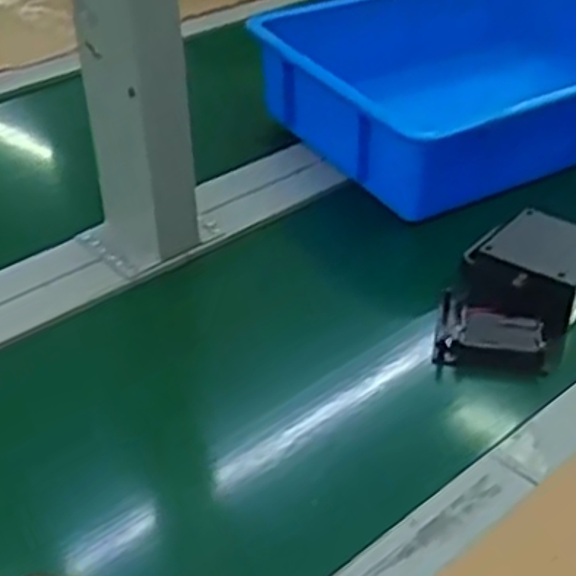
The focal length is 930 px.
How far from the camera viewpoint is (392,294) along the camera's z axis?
0.88m

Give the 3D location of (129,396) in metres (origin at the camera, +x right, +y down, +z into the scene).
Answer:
(-0.167, 0.115, 0.983)

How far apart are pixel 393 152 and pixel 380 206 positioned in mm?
86

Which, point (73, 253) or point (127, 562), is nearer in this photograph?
point (73, 253)

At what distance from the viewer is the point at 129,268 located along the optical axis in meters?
0.74

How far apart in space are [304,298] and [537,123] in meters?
0.27

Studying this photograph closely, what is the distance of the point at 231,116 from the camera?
1.21 metres

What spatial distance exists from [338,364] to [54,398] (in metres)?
0.31

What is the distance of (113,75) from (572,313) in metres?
0.37

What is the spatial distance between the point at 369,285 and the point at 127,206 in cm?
25.0

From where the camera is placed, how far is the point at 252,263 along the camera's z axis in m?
0.91

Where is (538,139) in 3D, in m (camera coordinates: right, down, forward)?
(0.221, -0.130, 0.821)

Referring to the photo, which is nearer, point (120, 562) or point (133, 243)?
point (133, 243)

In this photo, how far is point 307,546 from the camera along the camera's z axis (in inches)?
38.46

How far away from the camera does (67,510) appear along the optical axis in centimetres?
101.9

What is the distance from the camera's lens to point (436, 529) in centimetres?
52.6

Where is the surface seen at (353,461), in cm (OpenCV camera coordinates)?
(6.6, 17.7, 94.0)

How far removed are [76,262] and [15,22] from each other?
530 millimetres

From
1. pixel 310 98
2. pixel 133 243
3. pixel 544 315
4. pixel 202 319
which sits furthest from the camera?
pixel 202 319

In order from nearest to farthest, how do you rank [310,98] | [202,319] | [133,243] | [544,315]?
[544,315] < [133,243] < [310,98] < [202,319]

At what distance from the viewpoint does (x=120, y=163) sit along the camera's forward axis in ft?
2.37

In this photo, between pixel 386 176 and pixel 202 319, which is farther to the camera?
pixel 202 319

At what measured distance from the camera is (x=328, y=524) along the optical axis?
0.97 m
